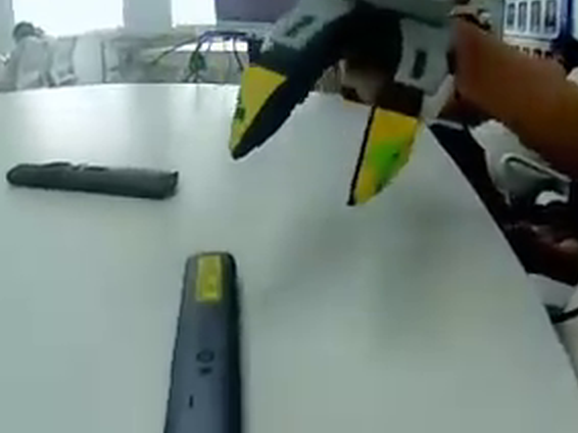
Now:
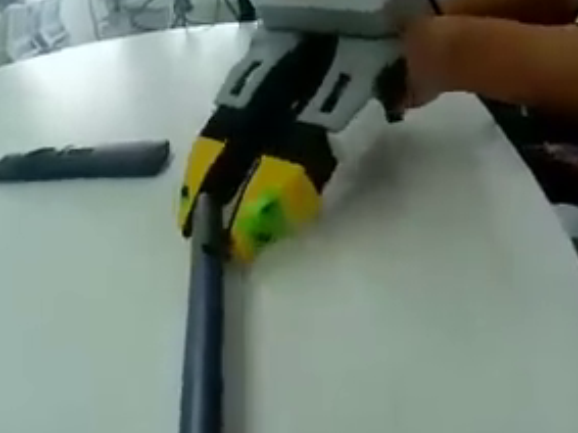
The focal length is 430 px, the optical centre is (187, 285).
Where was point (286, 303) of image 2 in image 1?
[280, 314]
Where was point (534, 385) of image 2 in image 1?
[503, 400]
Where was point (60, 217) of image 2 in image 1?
[70, 223]
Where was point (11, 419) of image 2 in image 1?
[7, 384]
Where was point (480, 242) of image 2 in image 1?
[456, 285]
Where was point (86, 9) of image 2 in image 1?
[98, 56]
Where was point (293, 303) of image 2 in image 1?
[285, 315]
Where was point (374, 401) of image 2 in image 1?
[358, 398]
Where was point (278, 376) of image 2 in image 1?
[271, 371]
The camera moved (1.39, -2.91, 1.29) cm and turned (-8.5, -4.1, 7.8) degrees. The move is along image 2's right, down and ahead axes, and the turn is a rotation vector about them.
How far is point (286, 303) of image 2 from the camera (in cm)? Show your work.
In image 1: (280, 314)
Lens distortion: small
Without the rotation = (280, 314) rotated by (8.5, 4.1, -7.8) degrees = (312, 235)
Shift in y = 235 - 303 = -68 px
Pixels from centre = 235 - 285 = -50 px
Depth = (focal length * move down - pixels from centre * move ahead) / shift = (430 * (-2.91) - (-50) * 1.29) / (-68) = (-1251.3 - (-64.5)) / (-68) = -1186.8 / (-68) = 17.5 cm
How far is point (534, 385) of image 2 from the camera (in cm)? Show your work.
In image 1: (503, 400)
Lens distortion: too large to triangulate
Depth: about 11.9 cm
